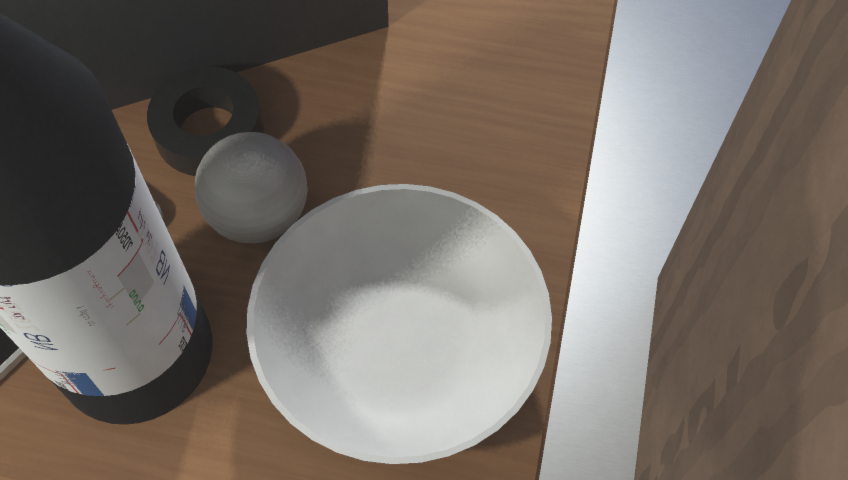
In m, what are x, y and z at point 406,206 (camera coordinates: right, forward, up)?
(-0.009, 0.497, 0.017)

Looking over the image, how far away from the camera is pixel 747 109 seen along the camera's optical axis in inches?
38.37

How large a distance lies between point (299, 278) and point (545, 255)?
0.415ft

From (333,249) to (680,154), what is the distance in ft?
3.496

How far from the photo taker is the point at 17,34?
0.291 metres

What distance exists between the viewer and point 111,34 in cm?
50.3

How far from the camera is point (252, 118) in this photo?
0.524 metres

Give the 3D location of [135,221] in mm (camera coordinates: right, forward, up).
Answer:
(-104, 354, 7)

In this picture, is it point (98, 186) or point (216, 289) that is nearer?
point (98, 186)

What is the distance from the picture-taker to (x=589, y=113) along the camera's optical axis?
1.805 ft

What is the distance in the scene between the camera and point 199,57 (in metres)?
0.541

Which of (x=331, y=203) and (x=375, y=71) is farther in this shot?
(x=375, y=71)

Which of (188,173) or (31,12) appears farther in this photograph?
(188,173)

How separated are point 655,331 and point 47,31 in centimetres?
96.8

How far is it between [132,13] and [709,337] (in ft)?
2.128

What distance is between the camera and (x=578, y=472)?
1234 mm

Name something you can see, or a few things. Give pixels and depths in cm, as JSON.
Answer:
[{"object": "bowl", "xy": [399, 323], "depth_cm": 48.4}, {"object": "ball", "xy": [250, 187], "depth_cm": 46.6}]

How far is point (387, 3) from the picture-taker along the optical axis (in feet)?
1.843
